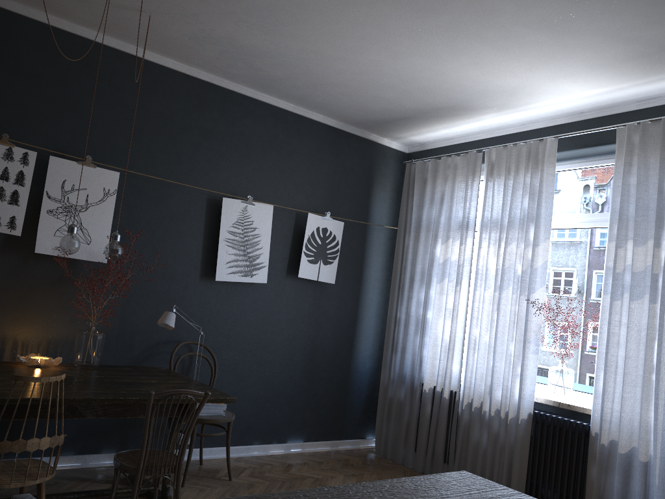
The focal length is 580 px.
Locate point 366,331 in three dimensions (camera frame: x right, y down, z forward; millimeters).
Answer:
(330, 700, 5572)

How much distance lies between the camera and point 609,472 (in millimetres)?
3673

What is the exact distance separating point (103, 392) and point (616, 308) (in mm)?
3155

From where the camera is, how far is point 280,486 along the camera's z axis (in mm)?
4106

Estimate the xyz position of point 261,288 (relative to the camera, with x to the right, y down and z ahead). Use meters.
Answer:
(-0.60, 0.25, 4.86)

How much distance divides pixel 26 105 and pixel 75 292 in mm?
1276

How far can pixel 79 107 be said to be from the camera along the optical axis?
13.0ft

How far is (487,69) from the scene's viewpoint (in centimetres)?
383

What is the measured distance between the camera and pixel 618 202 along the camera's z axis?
12.7 feet

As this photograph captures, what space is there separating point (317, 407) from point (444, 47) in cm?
324

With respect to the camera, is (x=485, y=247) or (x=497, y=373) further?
(x=485, y=247)

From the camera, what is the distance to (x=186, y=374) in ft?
14.7

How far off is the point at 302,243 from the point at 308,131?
39.5 inches

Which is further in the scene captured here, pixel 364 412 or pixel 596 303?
pixel 364 412

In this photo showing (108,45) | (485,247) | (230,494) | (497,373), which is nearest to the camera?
(230,494)

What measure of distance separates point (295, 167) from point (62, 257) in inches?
80.5

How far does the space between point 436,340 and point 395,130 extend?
6.44 ft

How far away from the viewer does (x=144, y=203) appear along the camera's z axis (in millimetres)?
4253

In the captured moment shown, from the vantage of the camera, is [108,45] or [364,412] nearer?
[108,45]

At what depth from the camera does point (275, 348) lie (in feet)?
16.2

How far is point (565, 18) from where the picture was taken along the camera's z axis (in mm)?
3091

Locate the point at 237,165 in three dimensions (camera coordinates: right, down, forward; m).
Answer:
(-0.78, -0.76, 4.71)

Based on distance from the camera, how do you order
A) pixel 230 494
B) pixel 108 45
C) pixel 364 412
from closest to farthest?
pixel 230 494 < pixel 108 45 < pixel 364 412
